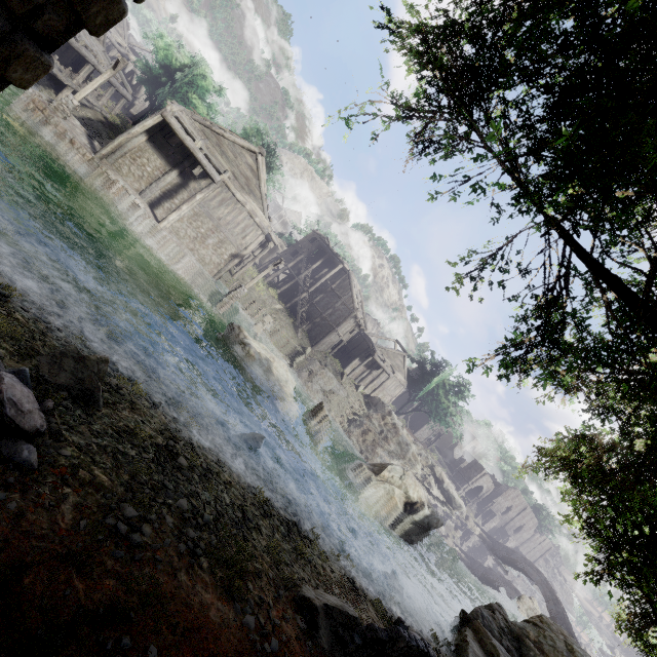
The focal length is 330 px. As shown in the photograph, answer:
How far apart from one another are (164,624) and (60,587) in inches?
45.8

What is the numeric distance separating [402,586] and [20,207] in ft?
66.0

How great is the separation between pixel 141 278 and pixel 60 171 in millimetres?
7421

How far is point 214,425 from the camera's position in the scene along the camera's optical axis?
10.5 metres

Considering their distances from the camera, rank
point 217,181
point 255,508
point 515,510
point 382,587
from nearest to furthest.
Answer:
point 255,508, point 382,587, point 217,181, point 515,510

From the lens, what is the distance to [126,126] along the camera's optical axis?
30688 millimetres

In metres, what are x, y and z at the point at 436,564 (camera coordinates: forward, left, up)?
(23.89, -7.88, -17.13)

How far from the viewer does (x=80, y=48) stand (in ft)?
70.1

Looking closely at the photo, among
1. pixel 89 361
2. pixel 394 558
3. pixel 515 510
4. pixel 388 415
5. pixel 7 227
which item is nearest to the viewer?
pixel 89 361

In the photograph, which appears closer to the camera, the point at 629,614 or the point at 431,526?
the point at 629,614

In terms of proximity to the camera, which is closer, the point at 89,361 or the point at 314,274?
the point at 89,361

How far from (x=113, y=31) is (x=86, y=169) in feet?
125

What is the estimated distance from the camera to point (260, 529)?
7.24 metres

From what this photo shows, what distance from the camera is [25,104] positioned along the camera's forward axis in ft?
55.3

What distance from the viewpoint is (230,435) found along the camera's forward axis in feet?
36.2

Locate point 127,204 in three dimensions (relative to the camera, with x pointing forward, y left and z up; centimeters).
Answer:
(2052, 1253, 773)

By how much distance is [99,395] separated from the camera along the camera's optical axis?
5.95 meters

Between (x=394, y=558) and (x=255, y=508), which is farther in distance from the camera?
(x=394, y=558)

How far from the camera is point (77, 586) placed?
307 cm

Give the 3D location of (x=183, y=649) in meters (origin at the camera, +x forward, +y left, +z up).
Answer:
(3.39, 1.50, -3.31)

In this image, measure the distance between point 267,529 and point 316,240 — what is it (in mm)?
36772

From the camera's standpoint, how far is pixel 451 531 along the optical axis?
3828 centimetres

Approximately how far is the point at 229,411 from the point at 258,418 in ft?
10.4
